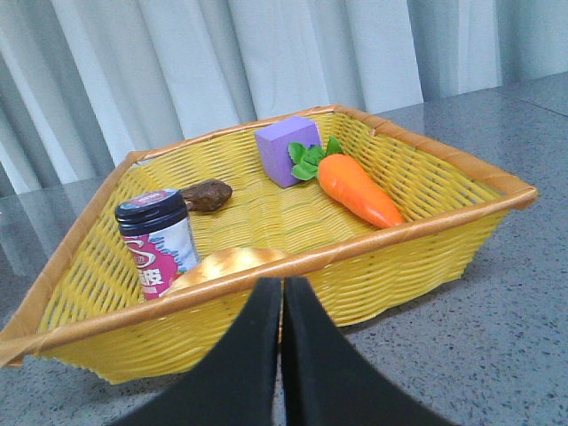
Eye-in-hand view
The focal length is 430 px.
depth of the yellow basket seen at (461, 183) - 0.292 m
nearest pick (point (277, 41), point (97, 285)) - point (97, 285)
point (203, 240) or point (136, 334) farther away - point (203, 240)
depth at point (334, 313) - 0.253 m
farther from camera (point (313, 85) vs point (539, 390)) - point (313, 85)
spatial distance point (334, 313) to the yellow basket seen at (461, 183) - 0.124 m
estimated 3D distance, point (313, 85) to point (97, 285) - 0.490 m
